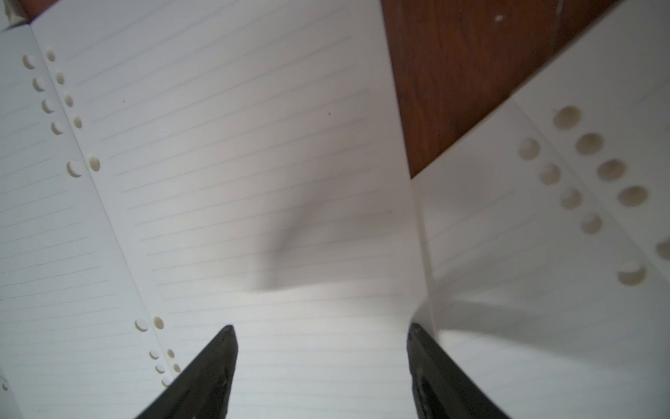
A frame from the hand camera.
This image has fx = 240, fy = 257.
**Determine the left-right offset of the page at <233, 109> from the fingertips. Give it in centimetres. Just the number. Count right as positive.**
-3.9

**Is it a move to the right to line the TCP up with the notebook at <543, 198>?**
yes

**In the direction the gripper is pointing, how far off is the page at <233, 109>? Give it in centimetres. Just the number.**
3.8

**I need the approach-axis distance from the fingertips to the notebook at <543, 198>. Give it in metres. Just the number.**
0.006

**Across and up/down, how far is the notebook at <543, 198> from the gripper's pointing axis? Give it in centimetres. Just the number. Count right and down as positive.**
6.8, -5.7

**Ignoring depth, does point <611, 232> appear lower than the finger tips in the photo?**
no

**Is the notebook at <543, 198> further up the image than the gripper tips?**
yes

